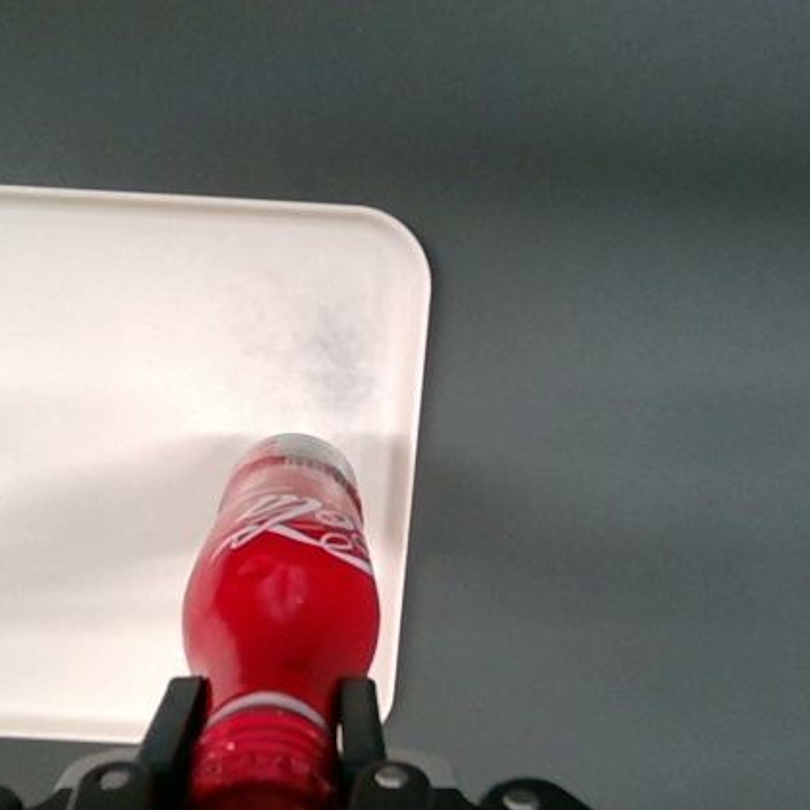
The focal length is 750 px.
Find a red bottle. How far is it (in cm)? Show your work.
Position in the image: (281, 600)
Opposite edges: (191, 670), (365, 671)
Apparent size = sqrt((365 - 191)**2 + (671 - 670)**2) = 174 px
Actual size ~ 3.8 cm
Distance from the camera = focal length * actual size / apparent size = 750 * 3.8 / 174 = 16.4 cm
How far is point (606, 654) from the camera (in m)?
0.384
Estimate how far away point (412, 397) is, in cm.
34.7
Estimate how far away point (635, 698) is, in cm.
39.1
